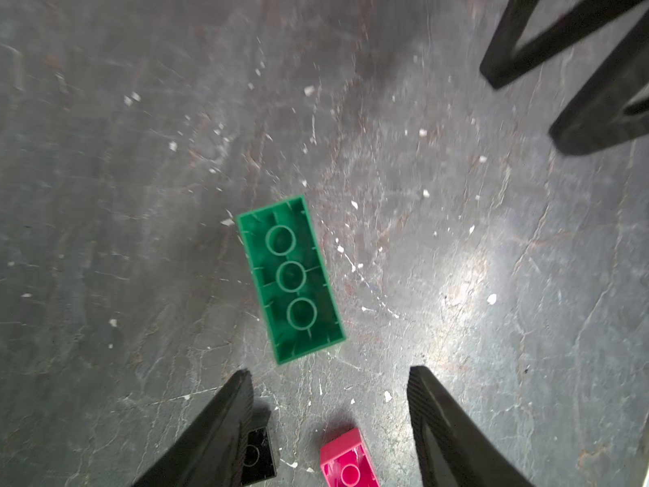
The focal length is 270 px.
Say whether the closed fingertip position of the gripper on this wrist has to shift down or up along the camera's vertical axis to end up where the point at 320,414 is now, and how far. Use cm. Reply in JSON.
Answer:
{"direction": "down", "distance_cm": 7.5}

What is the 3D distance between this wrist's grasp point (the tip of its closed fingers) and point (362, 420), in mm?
143

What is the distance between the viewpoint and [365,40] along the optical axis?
23.6cm

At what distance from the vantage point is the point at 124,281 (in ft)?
0.711

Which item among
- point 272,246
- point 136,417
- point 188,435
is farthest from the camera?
point 136,417

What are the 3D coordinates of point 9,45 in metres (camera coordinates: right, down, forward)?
(-0.264, -0.156, 0.229)

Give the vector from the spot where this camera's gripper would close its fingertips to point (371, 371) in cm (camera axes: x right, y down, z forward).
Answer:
(3.5, 4.7, 11.9)

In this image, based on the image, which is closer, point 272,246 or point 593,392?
point 272,246

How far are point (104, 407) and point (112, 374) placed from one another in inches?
0.87

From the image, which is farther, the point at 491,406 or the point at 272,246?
the point at 491,406

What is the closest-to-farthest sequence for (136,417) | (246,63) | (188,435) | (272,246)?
(188,435) < (272,246) < (136,417) < (246,63)

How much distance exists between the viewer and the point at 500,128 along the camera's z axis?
0.233 m

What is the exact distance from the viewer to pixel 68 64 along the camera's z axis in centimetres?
22.8

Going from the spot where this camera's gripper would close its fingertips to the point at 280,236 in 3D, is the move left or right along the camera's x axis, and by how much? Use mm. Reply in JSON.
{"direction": "left", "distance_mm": 22}

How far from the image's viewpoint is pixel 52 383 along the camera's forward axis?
0.211 meters

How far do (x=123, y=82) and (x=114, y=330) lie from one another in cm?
18.9

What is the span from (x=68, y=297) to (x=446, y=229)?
0.995ft

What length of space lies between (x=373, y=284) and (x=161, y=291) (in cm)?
16.7

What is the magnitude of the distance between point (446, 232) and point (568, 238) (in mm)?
106

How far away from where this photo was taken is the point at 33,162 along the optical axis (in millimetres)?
222

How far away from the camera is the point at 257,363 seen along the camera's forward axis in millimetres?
215

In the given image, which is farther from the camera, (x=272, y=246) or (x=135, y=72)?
(x=135, y=72)

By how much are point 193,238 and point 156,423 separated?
0.430 ft

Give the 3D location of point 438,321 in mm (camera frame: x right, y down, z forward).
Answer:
(92, 58, 219)

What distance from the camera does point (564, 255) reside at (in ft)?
0.739

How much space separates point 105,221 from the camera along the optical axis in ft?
0.721

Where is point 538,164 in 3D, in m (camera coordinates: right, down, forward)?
(0.187, -0.065, 0.231)
